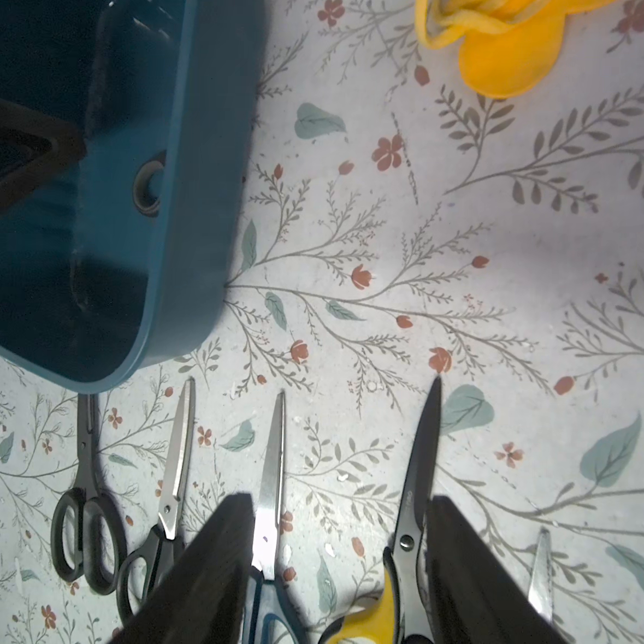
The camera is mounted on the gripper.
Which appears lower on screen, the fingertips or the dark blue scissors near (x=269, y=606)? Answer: the dark blue scissors near (x=269, y=606)
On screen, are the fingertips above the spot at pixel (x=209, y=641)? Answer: yes
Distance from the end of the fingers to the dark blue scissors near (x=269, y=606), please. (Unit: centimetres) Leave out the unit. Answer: 16.3
